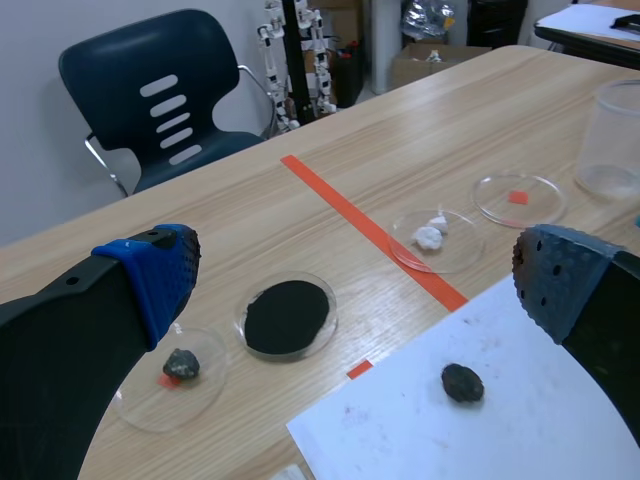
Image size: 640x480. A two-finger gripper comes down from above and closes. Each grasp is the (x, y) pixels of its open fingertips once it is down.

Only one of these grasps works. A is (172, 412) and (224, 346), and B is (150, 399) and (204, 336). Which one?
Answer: B

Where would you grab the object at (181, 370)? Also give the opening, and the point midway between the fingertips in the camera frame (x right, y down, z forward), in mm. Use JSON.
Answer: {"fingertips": [[176, 392], [192, 346]], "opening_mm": 42, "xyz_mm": [-113, 99, 319]}

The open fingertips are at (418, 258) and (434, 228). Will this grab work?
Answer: No

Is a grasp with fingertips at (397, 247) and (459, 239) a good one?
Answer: Yes

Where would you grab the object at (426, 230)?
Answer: [[403, 241], [451, 244]]

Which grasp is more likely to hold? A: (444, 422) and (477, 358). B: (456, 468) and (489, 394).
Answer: A

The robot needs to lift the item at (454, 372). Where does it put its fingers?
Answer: [[453, 414], [468, 363]]

